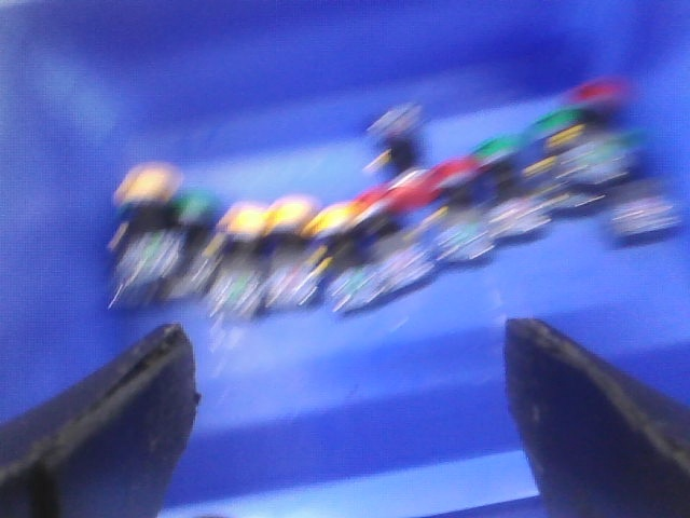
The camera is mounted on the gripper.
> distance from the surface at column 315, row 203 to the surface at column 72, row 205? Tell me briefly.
Roughly 16.9 centimetres.
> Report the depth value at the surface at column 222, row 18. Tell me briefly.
It's about 36.3 centimetres away.
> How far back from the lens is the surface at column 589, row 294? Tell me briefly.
Somewhere near 36.7 centimetres.
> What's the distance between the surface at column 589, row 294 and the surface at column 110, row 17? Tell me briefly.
About 36.9 centimetres.
